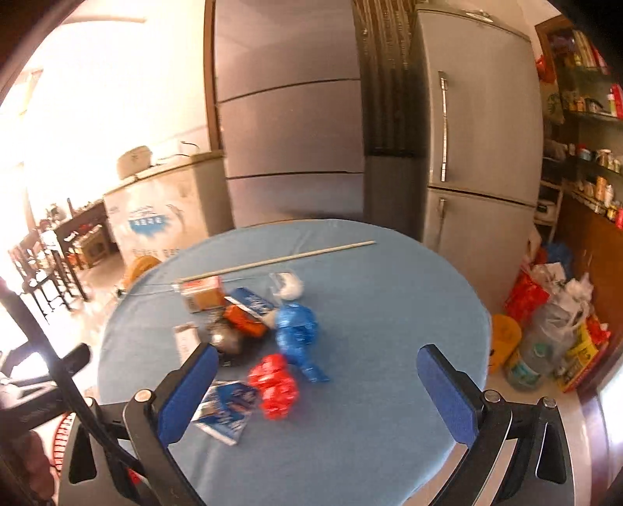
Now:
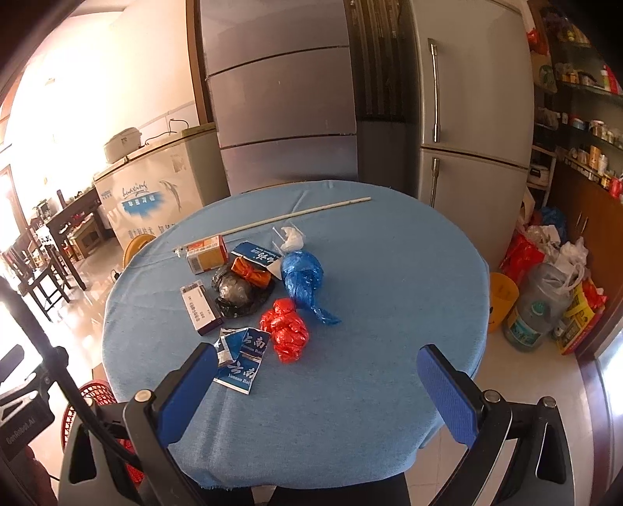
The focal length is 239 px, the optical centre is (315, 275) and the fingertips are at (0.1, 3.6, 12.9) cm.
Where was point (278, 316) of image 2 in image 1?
[268, 373]
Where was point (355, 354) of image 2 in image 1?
[343, 415]
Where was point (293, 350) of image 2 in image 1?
[280, 408]
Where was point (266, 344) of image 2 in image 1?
[254, 398]
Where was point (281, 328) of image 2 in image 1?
[269, 385]
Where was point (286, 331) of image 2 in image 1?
[275, 388]
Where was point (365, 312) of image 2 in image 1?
[357, 371]
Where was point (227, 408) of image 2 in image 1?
[212, 457]
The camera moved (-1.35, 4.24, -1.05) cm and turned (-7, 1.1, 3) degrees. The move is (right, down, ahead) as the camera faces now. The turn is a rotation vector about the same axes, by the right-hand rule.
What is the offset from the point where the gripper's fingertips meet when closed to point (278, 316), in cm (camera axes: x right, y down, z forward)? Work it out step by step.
Match in image 1: (268, 373)
Lens distortion: too large to triangulate
Depth by eye ≈ 32.1 cm
Right of the camera = (x − centre x) × depth / focal length = (278 − 315) × 32.1 / 239 = -5.0 cm
Down from the camera = (y − centre y) × depth / focal length = (316 − 275) × 32.1 / 239 = 5.5 cm
Offset = (right, down, depth) − fingertips = (-5.0, 5.5, 32.1) − (0.1, 3.6, 12.9) = (-5.1, 1.9, 19.2) cm
Is that point where the fingertips would close? no
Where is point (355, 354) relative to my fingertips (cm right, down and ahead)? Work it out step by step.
Match in image 1: (343, 415)
Lens distortion: too large to triangulate
Depth by eye ≈ 31.2 cm
Right of the camera ≈ 5.5 cm
Down from the camera ≈ 10.9 cm
Offset = (right, down, depth) − fingertips = (5.5, 10.9, 31.2) − (0.1, 3.6, 12.9) = (5.4, 7.3, 18.3) cm
Is that point where the fingertips would close? no
